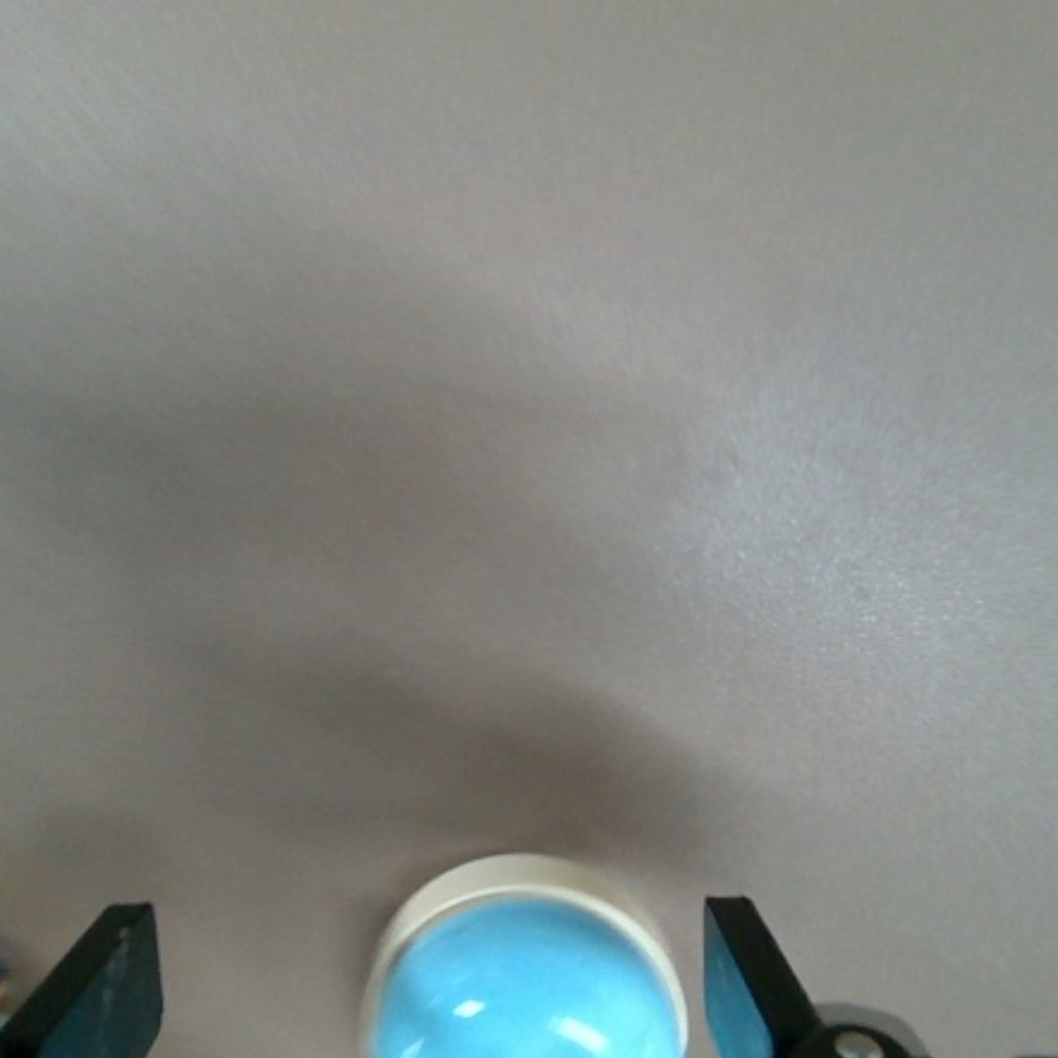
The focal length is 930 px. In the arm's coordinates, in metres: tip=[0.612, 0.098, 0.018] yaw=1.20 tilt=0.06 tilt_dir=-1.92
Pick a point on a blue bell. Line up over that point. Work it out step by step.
Blue bell: at (530, 1006)
Going straight down, the gripper lands at: (439, 877)
Gap right in the image ≈ 0.017 m
Gap up in the image ≈ -0.011 m
Image right, in the arm's axes = (cos(yaw), sin(yaw)) = (cos(1.20), sin(1.20)) = (0.362, 0.932)
Image up, in the arm's axes = (-sin(yaw), cos(yaw)) = (-0.932, 0.362)
Move = gap right × image right + gap up × image up = 0.017 × (0.362, 0.932) + (-0.011) × (-0.932, 0.362) = (0.016, 0.012) m
New position = tip + move = (0.612, 0.098) + (0.016, 0.012) = (0.628, 0.110) m
Length of the move = √(0.016² + 0.012²) = 0.02000 m
Lined up before the move (within 0.02 m)? 0.02000 ≥ 0.02, so no
